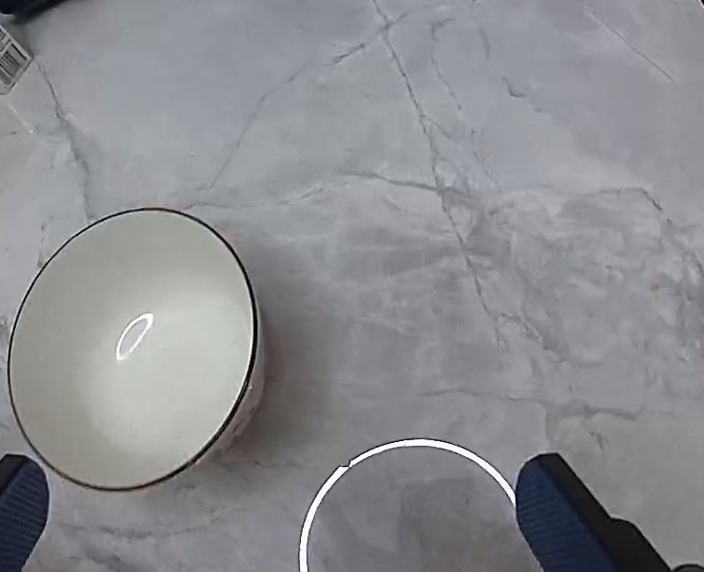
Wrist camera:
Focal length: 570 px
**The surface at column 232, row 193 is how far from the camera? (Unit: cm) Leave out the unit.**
31

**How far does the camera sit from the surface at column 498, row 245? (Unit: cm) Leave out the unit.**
27

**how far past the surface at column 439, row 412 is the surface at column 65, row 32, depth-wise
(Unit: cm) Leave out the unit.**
17

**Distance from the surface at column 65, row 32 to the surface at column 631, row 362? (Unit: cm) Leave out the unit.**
48

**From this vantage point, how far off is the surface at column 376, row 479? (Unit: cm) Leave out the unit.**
24

